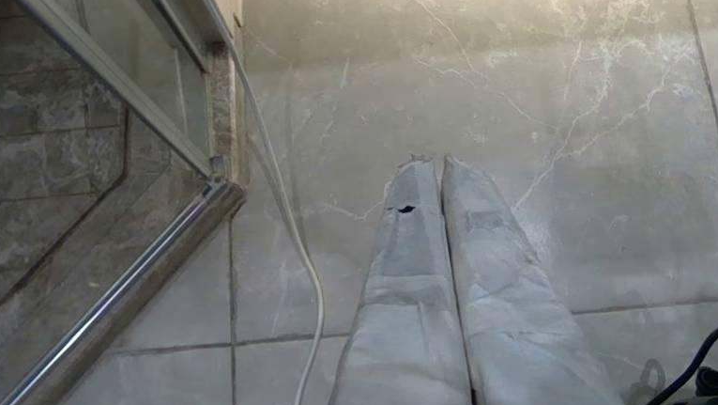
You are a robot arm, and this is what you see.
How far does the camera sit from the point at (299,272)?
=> 67 cm
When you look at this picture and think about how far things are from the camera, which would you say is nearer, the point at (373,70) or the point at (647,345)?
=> the point at (647,345)
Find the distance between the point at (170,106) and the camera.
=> 57 cm
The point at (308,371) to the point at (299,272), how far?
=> 11 cm
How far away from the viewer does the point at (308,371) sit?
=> 64 cm
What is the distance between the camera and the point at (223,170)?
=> 66 cm
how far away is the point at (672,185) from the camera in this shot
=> 68 cm
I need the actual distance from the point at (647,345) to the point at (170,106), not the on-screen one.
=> 55 cm
